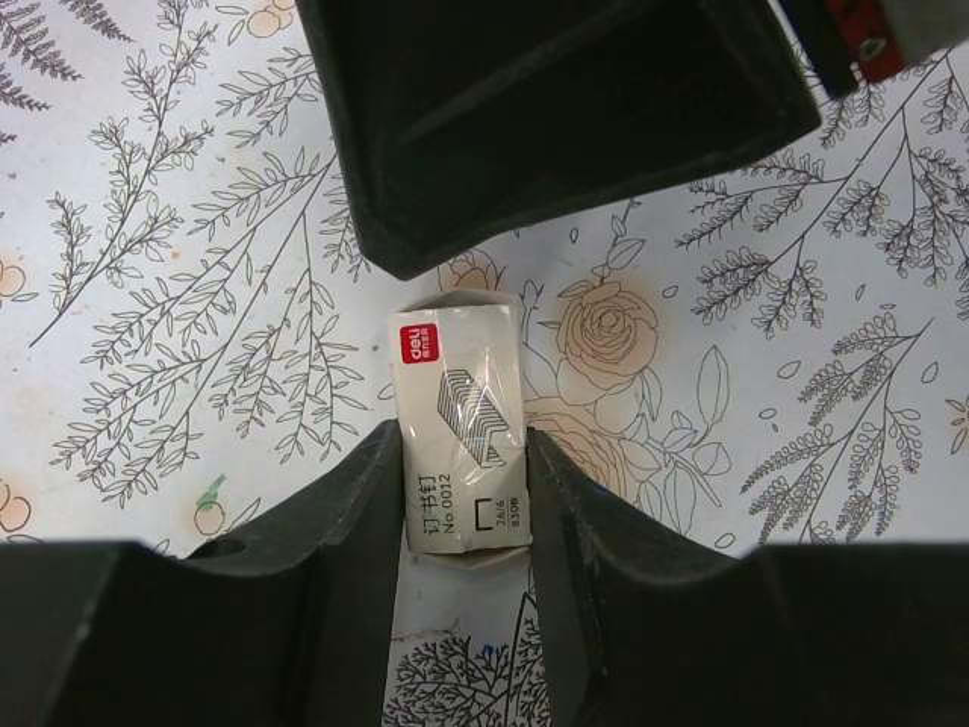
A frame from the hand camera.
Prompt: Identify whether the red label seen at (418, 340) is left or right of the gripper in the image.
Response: In the photo, the red label seen at (418, 340) is found to the left of the gripper.

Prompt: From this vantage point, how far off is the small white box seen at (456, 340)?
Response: The camera sees the small white box seen at (456, 340) at a depth of 134 mm.

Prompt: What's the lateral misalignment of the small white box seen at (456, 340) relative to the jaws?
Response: Taken left-right from the claw, the small white box seen at (456, 340) is located 2 mm left.

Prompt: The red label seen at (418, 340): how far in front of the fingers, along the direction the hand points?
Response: To be level with the red label seen at (418, 340), the gripper must still advance 9 mm.

